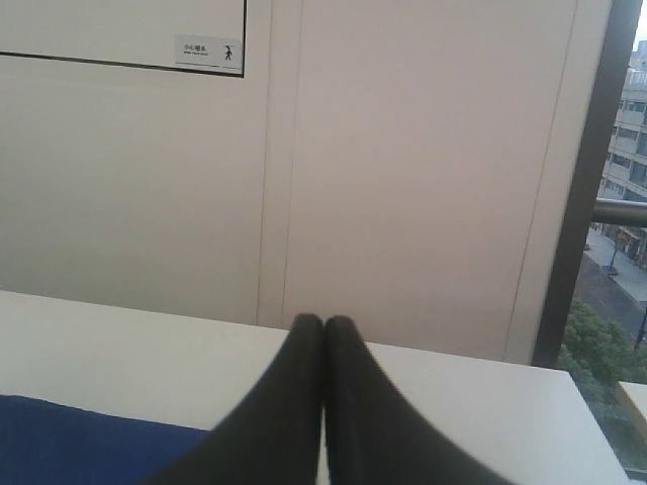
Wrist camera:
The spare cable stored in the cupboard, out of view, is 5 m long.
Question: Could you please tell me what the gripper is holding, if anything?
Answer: The gripper does not appear to be holding anything.

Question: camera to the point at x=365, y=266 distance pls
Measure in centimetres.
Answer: 97.2 cm.

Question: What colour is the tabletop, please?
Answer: The tabletop is white.

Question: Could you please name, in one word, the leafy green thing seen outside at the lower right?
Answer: Tree

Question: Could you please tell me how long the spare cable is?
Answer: 5 m

